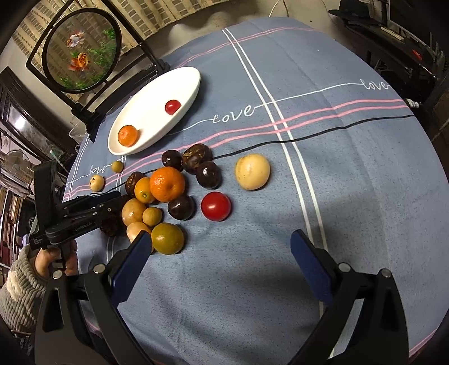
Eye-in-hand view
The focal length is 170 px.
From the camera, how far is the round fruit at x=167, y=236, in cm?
Somewhere near 17.6 centimetres.
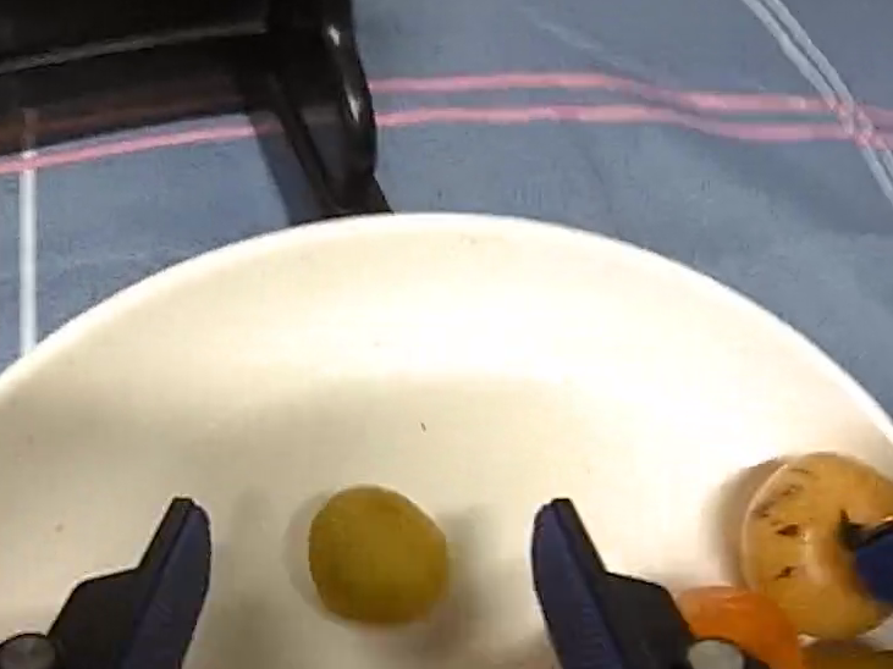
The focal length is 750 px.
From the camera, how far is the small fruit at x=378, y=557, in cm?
Somewhere near 13.5 centimetres.
